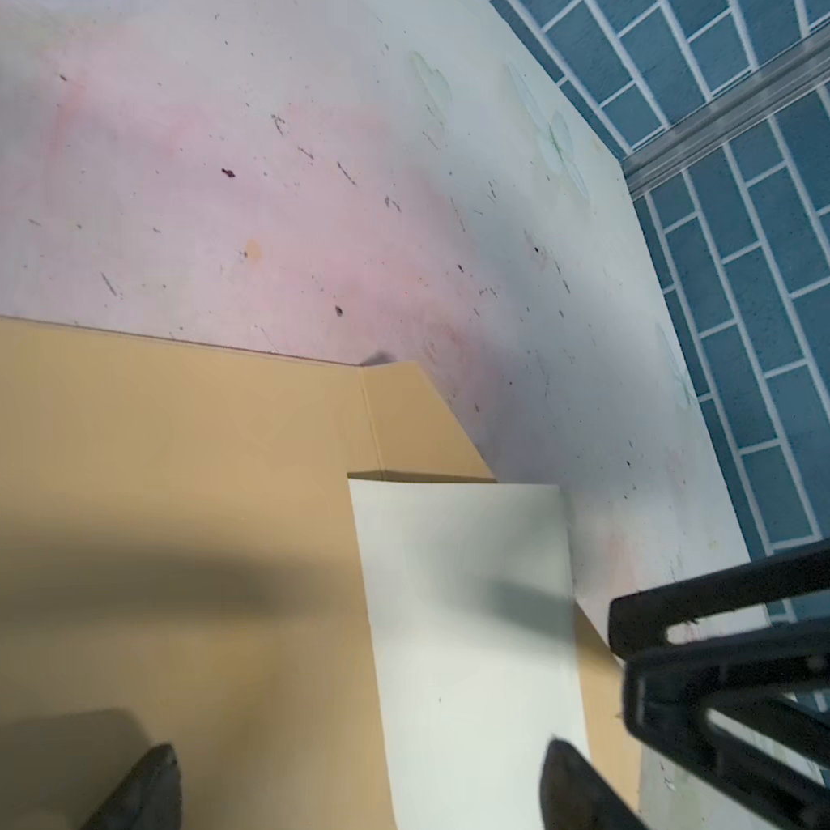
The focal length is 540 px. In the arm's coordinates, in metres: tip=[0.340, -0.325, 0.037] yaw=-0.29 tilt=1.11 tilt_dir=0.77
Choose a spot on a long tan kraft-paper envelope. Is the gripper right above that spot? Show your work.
Long tan kraft-paper envelope: at (146, 554)
Spot straight below the gripper: (257, 762)
Gap right in the picture ≈ -0.028 m
Gap up in the picture ≈ 0.035 m
Picture right, in the arm's axes = (cos(yaw), sin(yaw)) = (cos(-0.29), sin(-0.29)) = (0.958, -0.286)
Picture up, in the arm's axes = (-sin(yaw), cos(yaw)) = (0.286, 0.958)
Move = gap right × picture right + gap up × picture up = -0.028 × (0.958, -0.286) + 0.035 × (0.286, 0.958) = (-0.017, 0.042) m
Target = tip + move = (0.340, -0.325) + (-0.017, 0.042) = (0.323, -0.283) m
Length of the move = √((-0.017)² + 0.042²) = 0.045 m
Lined up (within 0.02 m)? 0.045 ≥ 0.02, so no
